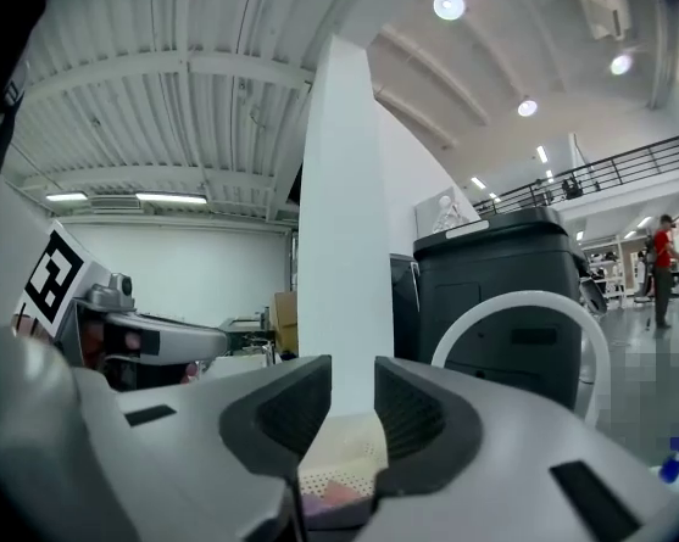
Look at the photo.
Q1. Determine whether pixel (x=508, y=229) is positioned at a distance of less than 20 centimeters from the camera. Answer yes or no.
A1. no

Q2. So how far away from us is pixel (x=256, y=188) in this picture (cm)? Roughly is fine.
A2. The depth is 254 centimeters.

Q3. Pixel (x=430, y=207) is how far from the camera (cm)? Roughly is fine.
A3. Its depth is about 186 centimeters.

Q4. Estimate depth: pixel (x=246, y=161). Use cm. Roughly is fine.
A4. I'd say 217 centimeters.

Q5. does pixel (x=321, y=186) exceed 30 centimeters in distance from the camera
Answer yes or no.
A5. yes

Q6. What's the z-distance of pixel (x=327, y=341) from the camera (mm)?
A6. Its depth is about 470 millimeters.

